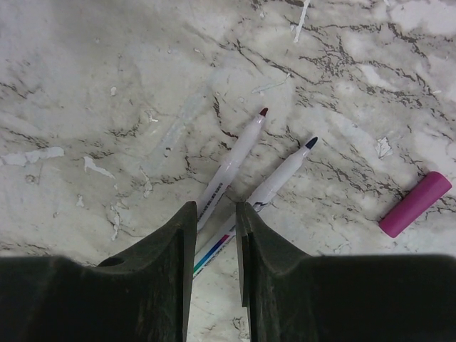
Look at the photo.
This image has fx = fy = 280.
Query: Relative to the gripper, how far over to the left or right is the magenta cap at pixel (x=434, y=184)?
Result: 11.5 centimeters to the right.
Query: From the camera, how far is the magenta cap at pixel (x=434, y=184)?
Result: 14.5 centimeters.
